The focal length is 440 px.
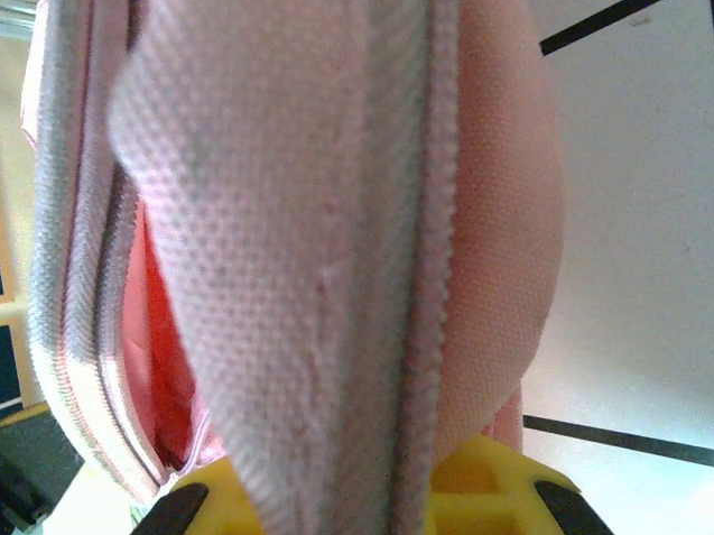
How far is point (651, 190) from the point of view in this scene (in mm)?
97

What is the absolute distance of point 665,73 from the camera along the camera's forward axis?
0.09 metres

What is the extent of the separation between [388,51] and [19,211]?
2.528 feet

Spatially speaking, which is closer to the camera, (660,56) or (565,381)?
(660,56)

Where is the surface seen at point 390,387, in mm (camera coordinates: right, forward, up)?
(4, 53, -14)

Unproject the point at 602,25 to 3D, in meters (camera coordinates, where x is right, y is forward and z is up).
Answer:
(0.056, 0.100, 0.055)

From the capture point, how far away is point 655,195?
9.7 centimetres

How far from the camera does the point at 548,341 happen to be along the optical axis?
121 millimetres

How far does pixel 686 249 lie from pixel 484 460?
2.63 inches

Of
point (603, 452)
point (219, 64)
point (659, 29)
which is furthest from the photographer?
point (603, 452)

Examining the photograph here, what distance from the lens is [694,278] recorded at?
0.09 metres

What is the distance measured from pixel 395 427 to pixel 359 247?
0.02m

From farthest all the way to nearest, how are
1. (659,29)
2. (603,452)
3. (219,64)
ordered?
(603,452) > (659,29) > (219,64)

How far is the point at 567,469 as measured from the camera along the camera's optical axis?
0.397 feet

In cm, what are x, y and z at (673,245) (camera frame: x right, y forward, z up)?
(6.9, 9.6, 0.5)

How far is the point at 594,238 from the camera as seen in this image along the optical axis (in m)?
0.11

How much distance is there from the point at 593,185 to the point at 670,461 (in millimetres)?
67

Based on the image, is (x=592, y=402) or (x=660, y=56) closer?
(x=660, y=56)

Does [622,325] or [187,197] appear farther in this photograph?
[622,325]

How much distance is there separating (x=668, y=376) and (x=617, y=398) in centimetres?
1.4

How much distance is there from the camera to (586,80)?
0.10 metres

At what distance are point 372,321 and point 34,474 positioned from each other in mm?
315

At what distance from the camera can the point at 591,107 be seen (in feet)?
0.34
